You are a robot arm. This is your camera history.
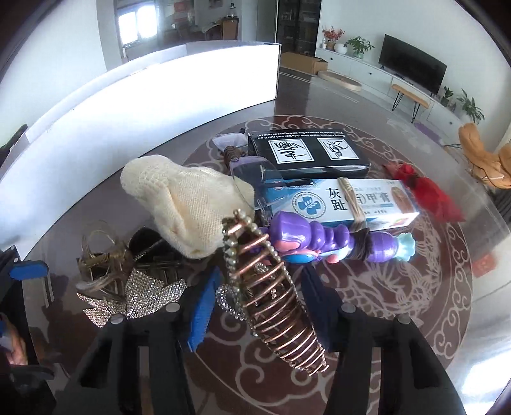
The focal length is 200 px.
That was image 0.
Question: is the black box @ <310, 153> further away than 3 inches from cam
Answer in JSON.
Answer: {"estimate": true}

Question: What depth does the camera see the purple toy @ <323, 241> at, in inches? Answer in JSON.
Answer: {"estimate_in": 3.7}

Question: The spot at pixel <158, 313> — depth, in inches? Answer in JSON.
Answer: {"estimate_in": 2.7}

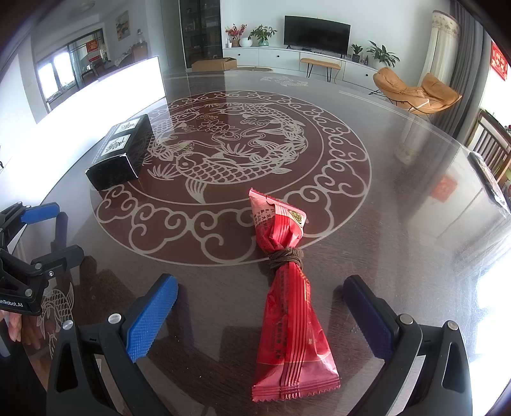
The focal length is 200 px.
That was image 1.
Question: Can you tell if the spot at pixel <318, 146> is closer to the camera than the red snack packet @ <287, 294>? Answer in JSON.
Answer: {"estimate": false}

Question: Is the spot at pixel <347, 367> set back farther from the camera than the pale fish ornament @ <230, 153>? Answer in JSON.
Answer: {"estimate": false}

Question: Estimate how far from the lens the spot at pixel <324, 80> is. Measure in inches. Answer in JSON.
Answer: {"estimate_in": 77.0}

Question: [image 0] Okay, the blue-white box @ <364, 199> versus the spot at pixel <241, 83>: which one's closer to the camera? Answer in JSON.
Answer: {"estimate": "blue-white box @ <364, 199>"}

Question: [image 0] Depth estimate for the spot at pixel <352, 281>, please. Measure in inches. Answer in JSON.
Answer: {"estimate_in": 4.7}

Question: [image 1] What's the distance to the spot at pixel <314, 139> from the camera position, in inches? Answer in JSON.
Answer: {"estimate_in": 7.9}

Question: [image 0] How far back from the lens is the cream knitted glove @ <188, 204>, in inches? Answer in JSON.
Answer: {"estimate_in": 3.7}

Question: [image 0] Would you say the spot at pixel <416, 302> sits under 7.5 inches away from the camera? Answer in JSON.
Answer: {"estimate": true}

